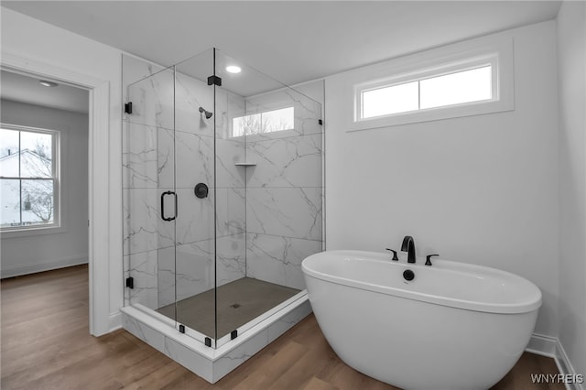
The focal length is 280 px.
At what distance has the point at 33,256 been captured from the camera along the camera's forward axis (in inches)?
163

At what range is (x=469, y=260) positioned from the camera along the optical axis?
2.29 m

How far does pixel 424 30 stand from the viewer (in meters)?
2.13

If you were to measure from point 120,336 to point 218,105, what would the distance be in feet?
6.79

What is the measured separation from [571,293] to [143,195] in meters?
3.23

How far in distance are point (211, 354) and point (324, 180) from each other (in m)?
1.92

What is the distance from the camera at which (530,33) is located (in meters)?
2.07

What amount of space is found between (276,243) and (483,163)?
1.96 metres

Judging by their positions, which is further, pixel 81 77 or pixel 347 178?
pixel 347 178

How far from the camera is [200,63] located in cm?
205

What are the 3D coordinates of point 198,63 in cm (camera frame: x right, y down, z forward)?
(-70, -97, 206)

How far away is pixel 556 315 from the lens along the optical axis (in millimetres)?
2029

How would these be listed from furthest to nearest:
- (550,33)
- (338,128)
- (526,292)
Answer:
(338,128), (550,33), (526,292)

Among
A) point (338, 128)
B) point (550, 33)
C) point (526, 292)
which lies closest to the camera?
point (526, 292)

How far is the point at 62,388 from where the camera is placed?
5.67ft

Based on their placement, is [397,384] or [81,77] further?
[81,77]

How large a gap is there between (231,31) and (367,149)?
62.3 inches

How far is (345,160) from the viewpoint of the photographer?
2.88 meters

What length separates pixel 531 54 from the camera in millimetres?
2072

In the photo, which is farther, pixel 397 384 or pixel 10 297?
pixel 10 297

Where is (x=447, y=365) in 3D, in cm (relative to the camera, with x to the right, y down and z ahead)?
(84, 93, 152)

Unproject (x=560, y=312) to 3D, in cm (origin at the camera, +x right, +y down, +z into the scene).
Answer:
(190, 83, 197)

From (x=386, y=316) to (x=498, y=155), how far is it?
1572 millimetres
